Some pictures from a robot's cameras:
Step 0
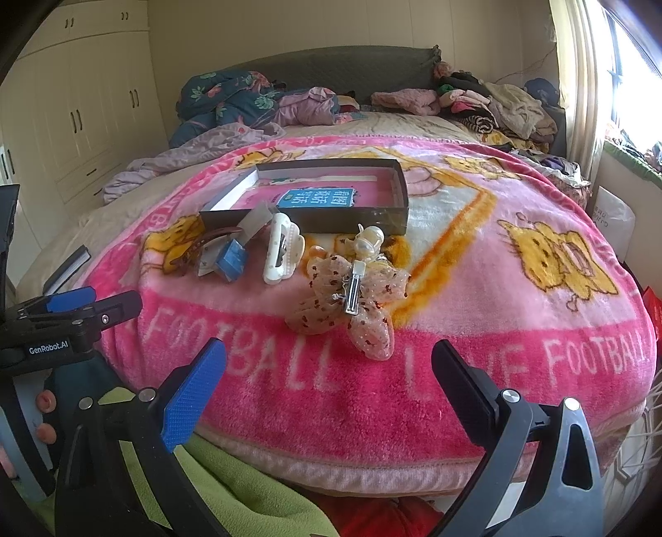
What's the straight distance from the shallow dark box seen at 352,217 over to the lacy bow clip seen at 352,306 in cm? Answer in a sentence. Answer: They're about 14.6 centimetres apart.
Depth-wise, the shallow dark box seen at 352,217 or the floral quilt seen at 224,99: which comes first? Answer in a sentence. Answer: That's the shallow dark box.
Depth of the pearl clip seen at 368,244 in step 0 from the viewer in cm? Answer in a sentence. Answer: Its depth is about 26.2 centimetres.
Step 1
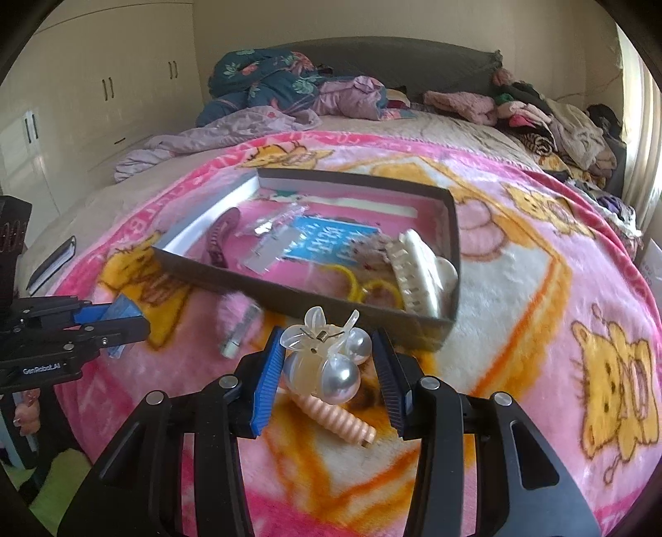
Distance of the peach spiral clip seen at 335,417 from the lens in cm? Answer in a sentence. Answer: The depth is 13.8 centimetres.
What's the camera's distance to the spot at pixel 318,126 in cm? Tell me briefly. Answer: Close to 91.4 centimetres.
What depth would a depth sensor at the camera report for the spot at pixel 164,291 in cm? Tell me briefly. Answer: 23.5 centimetres or so.
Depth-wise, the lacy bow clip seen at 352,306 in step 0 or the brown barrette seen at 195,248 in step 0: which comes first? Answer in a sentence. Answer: That would be the lacy bow clip.
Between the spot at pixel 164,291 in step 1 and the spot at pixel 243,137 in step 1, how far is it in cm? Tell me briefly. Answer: Around 74.3 centimetres, point to point.
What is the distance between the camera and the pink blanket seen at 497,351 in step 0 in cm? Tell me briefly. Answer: Roughly 18.3 centimetres from the viewpoint.
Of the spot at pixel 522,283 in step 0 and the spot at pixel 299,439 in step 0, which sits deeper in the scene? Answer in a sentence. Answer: That's the spot at pixel 522,283 in step 0.
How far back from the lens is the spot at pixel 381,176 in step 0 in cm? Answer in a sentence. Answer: It's about 47.5 centimetres away.
